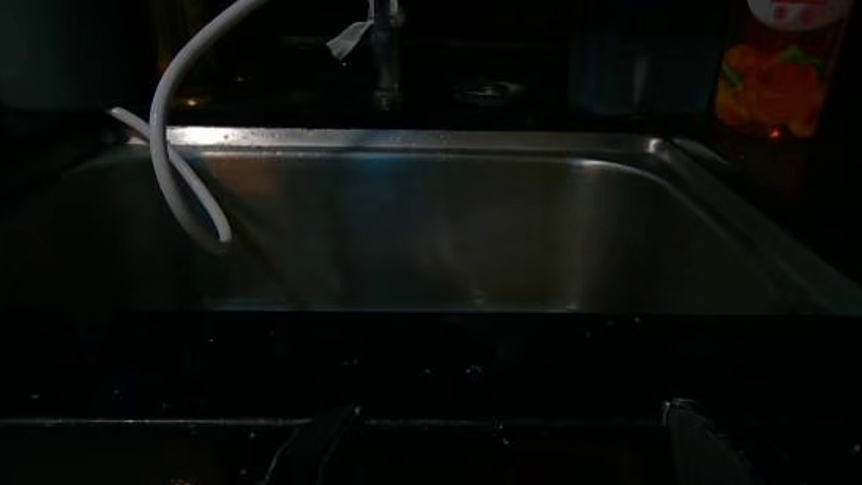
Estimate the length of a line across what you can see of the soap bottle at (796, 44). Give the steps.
Real size: about 8.2 cm
Opposite edges: (736, 27), (836, 56)
Size in the image = sqrt((836 - 736)^2 + (56 - 27)^2) = 104 px
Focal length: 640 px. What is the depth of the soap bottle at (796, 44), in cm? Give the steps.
Distance = focal length * real size / size in the image = 640 * 8.2 / 104 = 50.5 cm
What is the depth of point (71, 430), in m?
0.208
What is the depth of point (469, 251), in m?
0.668
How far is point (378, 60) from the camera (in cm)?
62.3
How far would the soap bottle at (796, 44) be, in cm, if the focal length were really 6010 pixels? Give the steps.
Distance = focal length * real size / size in the image = 6010 * 8.2 / 104 = 473.9 cm
